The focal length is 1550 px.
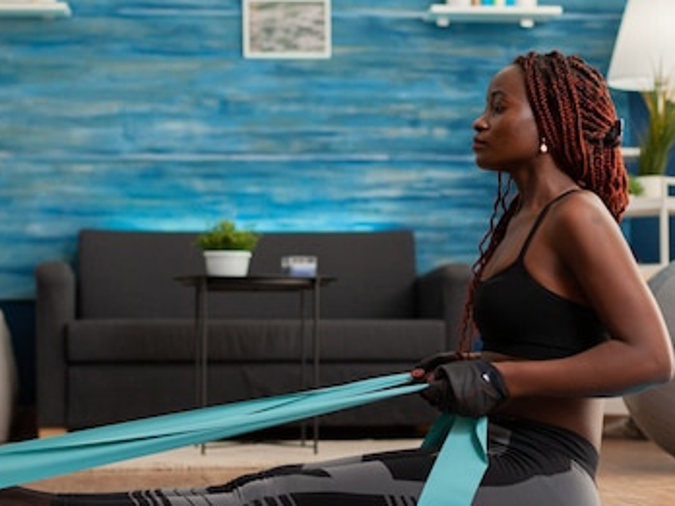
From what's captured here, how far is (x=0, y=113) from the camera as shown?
6414mm

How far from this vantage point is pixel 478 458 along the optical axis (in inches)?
93.2

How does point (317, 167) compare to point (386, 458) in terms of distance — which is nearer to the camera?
point (386, 458)

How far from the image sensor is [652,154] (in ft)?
20.0

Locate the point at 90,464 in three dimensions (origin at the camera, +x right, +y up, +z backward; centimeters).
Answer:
(-38, -32, -235)

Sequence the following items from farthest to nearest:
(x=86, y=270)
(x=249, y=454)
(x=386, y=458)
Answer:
(x=86, y=270), (x=249, y=454), (x=386, y=458)

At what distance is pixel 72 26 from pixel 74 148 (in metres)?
0.51

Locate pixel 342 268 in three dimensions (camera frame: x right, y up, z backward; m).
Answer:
(0.02, -0.06, -6.30)

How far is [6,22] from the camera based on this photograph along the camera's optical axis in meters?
6.42

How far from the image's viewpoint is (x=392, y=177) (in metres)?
6.56

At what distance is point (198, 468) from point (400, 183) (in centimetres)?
231

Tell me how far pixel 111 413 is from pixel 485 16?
7.62 ft

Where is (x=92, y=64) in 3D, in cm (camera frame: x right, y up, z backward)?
(-103, 79, -646)

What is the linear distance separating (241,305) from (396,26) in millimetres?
1393

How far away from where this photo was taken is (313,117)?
6.54 meters

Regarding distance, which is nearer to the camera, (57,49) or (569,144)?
(569,144)

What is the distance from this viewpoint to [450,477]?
2.36 meters

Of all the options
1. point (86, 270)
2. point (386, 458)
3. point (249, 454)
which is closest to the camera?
point (386, 458)

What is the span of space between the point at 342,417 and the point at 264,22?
1854 mm

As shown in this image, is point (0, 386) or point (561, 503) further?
point (0, 386)

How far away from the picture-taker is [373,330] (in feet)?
18.6

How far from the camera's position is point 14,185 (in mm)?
6404

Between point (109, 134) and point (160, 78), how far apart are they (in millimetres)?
318
